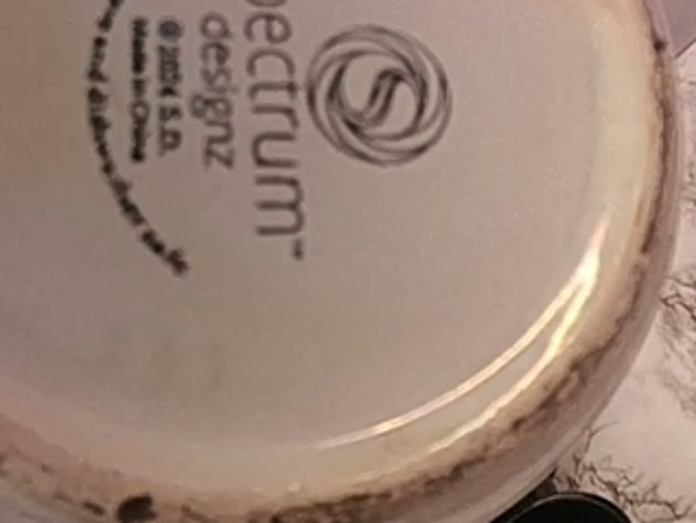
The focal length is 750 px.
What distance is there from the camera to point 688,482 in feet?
1.313

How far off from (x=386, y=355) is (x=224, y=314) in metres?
0.012

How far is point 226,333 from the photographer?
0.052m

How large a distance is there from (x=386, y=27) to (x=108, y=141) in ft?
0.079

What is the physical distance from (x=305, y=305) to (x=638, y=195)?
30 millimetres

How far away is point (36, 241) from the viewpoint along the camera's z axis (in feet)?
0.160

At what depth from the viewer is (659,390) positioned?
46.1 cm

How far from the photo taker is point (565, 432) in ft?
0.188

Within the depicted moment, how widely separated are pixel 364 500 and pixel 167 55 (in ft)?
0.115

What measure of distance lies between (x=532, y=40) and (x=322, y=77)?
1.9cm

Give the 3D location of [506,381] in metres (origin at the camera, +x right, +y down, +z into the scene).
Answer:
(0.012, 0.009, 0.056)

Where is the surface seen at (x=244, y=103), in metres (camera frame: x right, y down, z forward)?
(-0.008, -0.012, 0.055)

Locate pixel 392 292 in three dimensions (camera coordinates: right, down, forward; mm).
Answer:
(3, 2, 56)

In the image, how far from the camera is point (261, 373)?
0.052 metres

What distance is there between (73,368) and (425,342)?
2.5 cm

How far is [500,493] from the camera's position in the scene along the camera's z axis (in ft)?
0.182

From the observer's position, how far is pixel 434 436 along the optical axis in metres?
0.053

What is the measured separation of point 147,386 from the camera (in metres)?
0.050
